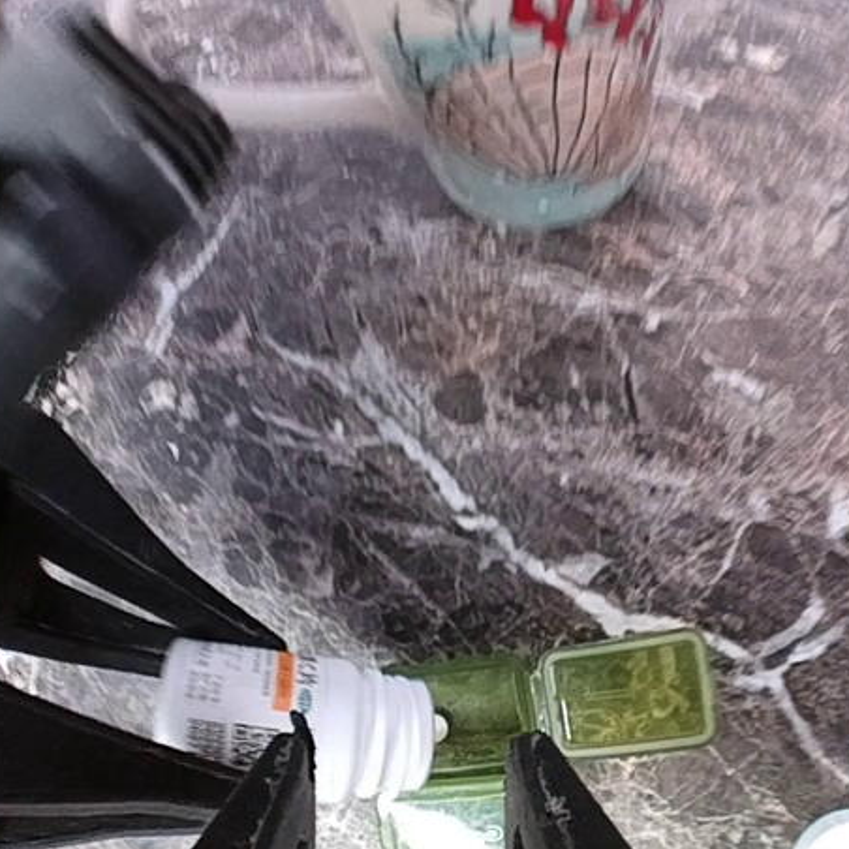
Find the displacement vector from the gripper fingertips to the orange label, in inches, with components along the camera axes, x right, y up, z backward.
(-1.0, 0.1, -0.9)
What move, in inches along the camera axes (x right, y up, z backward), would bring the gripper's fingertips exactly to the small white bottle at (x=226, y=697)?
(-1.4, 0.1, -0.8)
